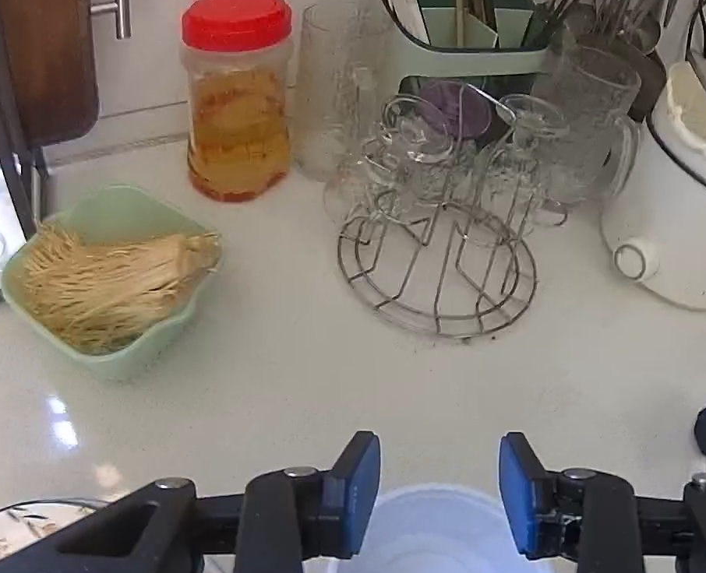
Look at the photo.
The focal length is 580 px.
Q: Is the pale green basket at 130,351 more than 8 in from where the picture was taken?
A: Yep
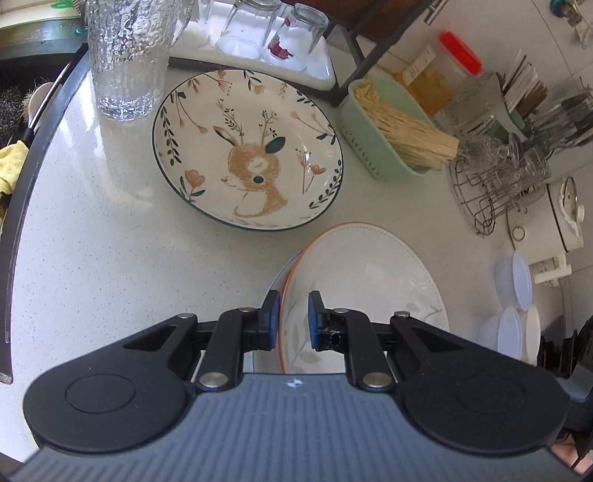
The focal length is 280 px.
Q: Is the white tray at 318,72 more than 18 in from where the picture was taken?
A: Nope
